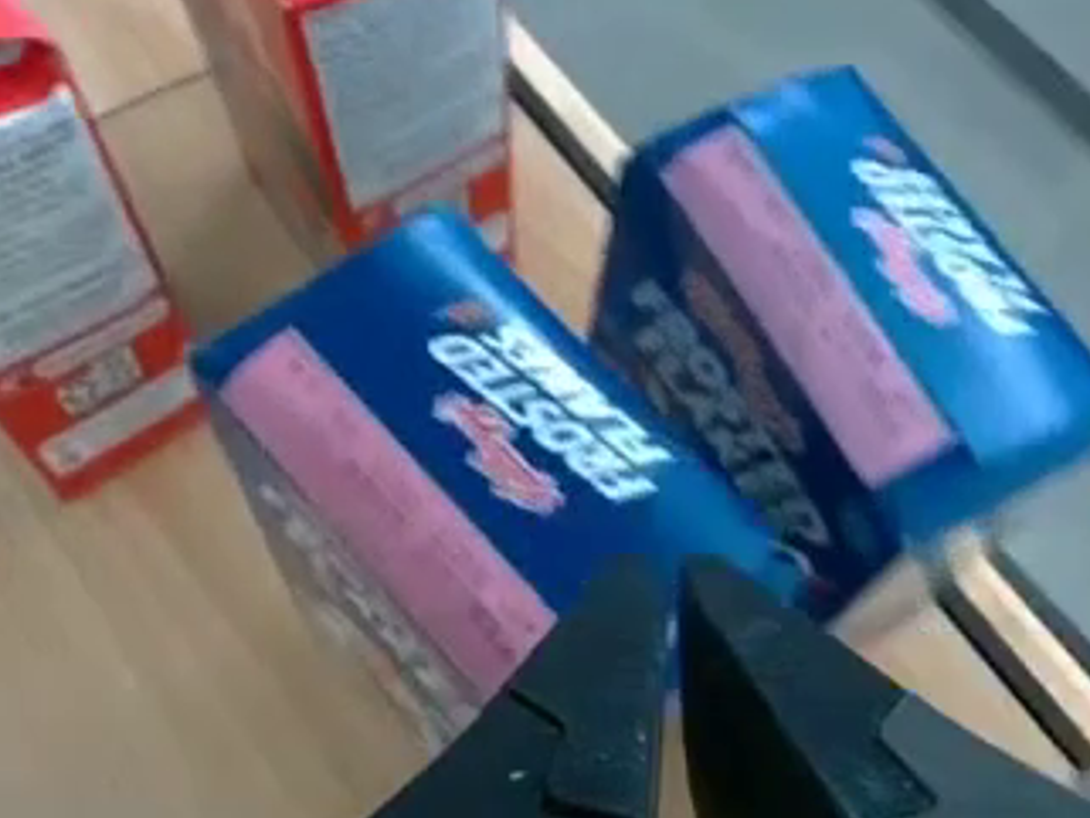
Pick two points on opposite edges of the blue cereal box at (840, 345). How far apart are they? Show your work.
True span ~ 6.7 cm
Edge pixels: (667, 132), (977, 514)
Span in pixels = sqrt((977 - 667)**2 + (514 - 132)**2) = 492 px
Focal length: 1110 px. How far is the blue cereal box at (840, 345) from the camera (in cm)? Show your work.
Distance = focal length * true span / span in pixels = 1110 * 6.7 / 492 = 15.1 cm
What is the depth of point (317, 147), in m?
0.203
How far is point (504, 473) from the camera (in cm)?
13.1
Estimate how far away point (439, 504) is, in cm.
12.8
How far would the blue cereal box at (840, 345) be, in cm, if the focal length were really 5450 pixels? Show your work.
Distance = focal length * true span / span in pixels = 5450 * 6.7 / 492 = 74.2 cm
